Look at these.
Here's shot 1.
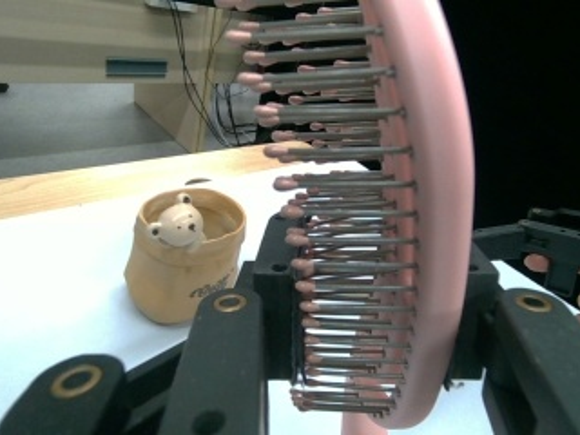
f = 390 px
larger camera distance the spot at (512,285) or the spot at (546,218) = spot at (512,285)
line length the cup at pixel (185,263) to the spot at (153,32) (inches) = 53.6
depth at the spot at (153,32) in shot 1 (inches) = 54.5
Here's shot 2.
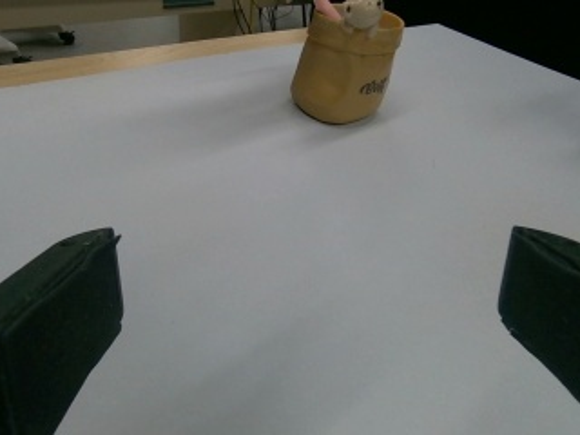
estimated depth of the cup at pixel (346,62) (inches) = 11.9
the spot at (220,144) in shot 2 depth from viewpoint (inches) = 11.4
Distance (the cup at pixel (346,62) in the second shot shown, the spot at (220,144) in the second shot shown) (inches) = 4.5
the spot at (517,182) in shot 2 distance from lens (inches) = 12.3
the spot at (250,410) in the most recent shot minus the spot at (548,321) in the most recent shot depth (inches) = 2.8
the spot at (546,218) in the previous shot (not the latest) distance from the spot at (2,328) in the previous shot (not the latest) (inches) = 15.0
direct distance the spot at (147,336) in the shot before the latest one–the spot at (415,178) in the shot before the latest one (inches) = 10.8
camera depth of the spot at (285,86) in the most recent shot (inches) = 15.0
